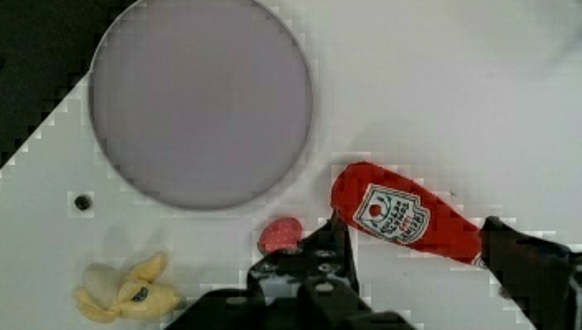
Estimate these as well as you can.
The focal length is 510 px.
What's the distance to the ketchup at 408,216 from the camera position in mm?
520
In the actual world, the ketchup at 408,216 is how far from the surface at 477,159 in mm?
119
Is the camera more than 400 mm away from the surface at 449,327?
Yes.
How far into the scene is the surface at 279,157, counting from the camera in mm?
558
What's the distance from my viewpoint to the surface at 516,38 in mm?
570
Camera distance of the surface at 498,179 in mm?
568
